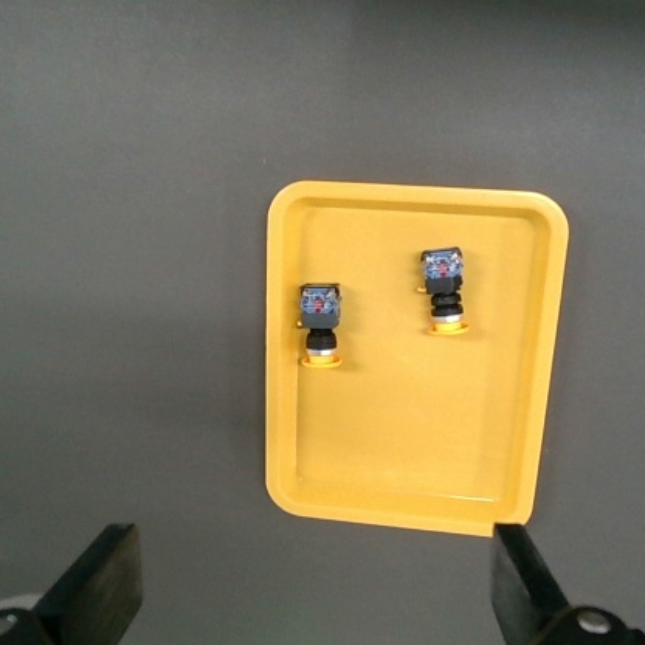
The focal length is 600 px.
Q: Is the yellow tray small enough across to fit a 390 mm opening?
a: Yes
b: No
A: a: Yes
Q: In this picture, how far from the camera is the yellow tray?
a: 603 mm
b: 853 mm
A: a: 603 mm
